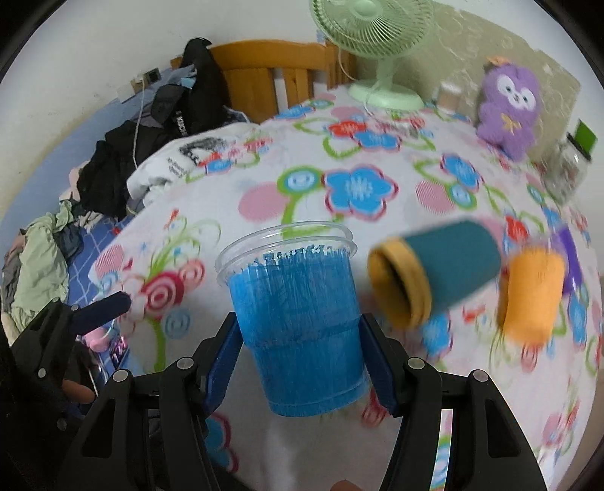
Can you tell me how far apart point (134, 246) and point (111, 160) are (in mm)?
810

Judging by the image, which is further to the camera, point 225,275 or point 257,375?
point 257,375

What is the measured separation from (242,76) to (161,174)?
55.3cm

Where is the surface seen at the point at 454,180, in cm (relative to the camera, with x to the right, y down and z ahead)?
(20.7, -10.5, 25.0)

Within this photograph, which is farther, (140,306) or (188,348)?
(140,306)

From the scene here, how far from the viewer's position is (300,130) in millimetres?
328

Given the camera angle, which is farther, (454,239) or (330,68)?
(330,68)

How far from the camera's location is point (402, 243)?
140 mm

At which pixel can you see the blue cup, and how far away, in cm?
[298, 324], 9.0 cm

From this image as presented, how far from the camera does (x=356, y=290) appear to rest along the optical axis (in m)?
0.185

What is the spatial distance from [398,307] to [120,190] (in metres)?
0.938

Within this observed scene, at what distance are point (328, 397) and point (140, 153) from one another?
0.948m

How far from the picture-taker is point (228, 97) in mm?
767

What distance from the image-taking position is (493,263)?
13.7cm

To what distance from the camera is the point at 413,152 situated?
284 mm

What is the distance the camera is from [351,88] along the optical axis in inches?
16.21

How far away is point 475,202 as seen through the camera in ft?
0.749

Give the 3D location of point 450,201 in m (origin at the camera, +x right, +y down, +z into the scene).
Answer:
(0.178, -0.068, 0.230)
